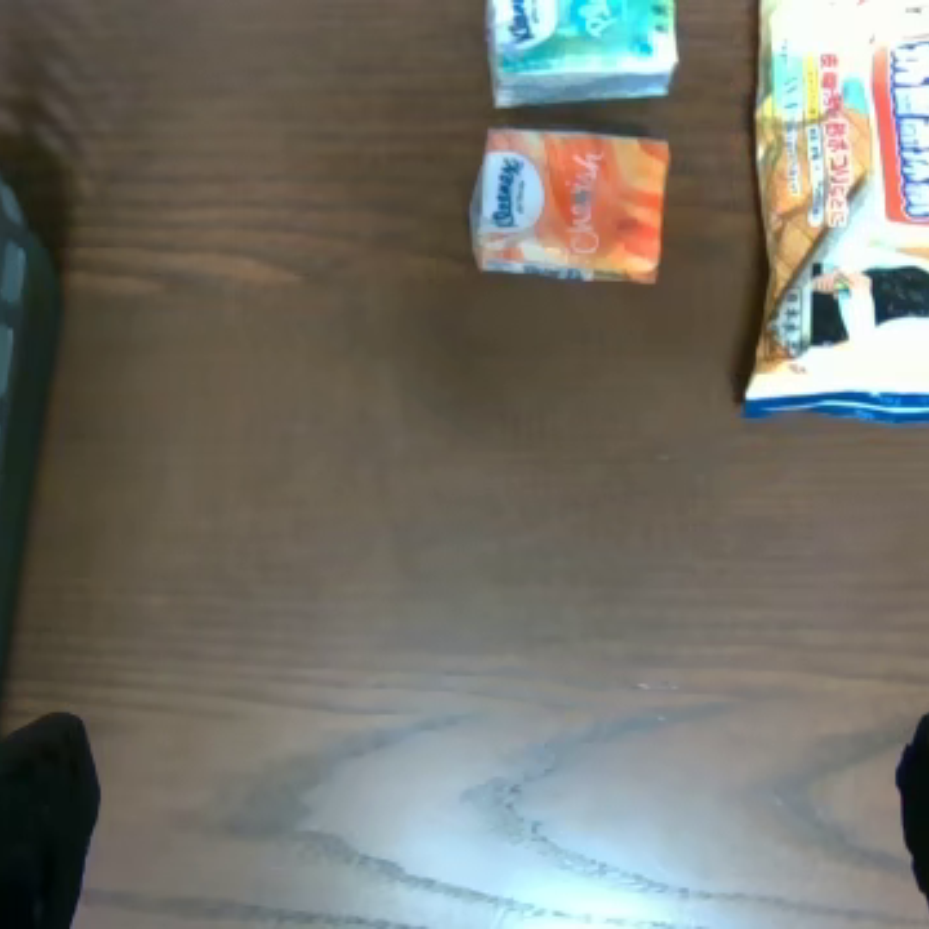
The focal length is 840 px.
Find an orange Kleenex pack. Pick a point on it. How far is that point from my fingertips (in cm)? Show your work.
Where the fingertips would meet: pixel (481, 762), depth ≈ 9.5 cm
Orange Kleenex pack: pixel (571, 184), depth ≈ 32.6 cm
Ahead = object depth - fingertip depth = 32.6 - 9.5 = 23.1 cm
Right of the fingertips ≈ 3.3 cm
Down from the fingertips ≈ -14.3 cm
Total distance = √(ahead² + right² + down²) = √(23.1² + 3.3² + (-14.3)²) = 27.4 cm
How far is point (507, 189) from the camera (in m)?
0.326
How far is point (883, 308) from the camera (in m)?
0.302
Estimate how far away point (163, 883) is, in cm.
32.9
